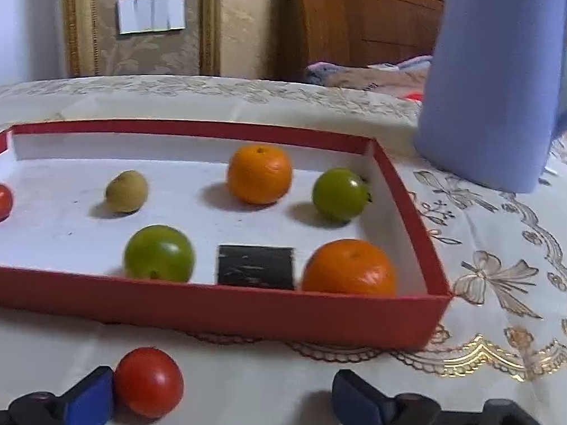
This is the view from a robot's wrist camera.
After trading the spots of the tan fruit at pixel [126, 192] and the tall blue jug, which way would the tan fruit at pixel [126, 192] have moved in the picture, right or left?

Right

Is this statement false or true: the tan fruit at pixel [126, 192] is not to the right of the tall blue jug?

True

Rebuilding this photo as paper cutout layers, should the red tomato at pixel [148, 382] be placed behind the tall blue jug?

No

Suppose both were swapped for identical balls at the same spots. Which ball would appear tinier, the red tomato at pixel [148, 382] or the tall blue jug?

The tall blue jug

Suppose the picture is rotated 270 degrees clockwise. Is the red tomato at pixel [148, 382] then in the bottom or top half?

Bottom

